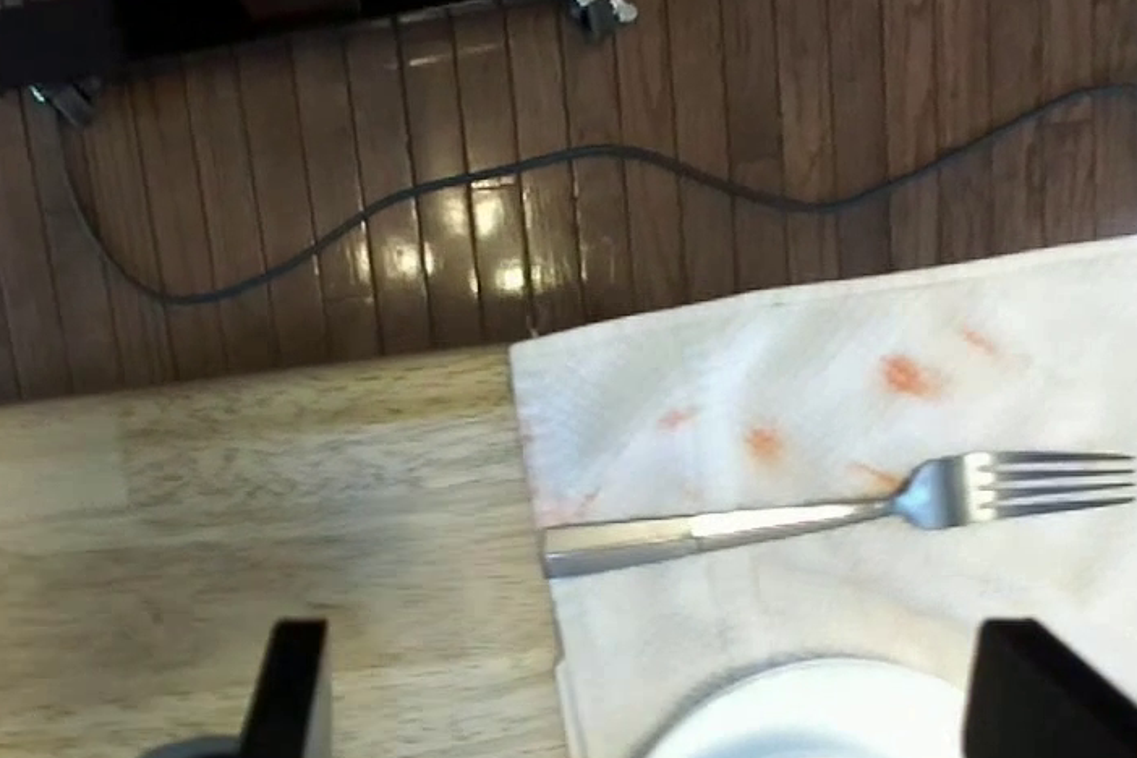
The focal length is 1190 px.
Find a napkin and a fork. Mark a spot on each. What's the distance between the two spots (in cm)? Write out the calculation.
Napkin: pixel (765, 399), depth ≈ 42.0 cm
Fork: pixel (974, 488), depth ≈ 41.7 cm
Difference in the image plane ≈ 7.9 cm
Depth difference = 42.0 - 41.7 = 0.3 cm
Straight-line distance = √(difference in the image plane² + depth difference²) = √(7.9² + 0.3²) = 7.9 cm
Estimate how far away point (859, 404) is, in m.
0.42
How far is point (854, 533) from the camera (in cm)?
42.9
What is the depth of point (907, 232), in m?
1.35
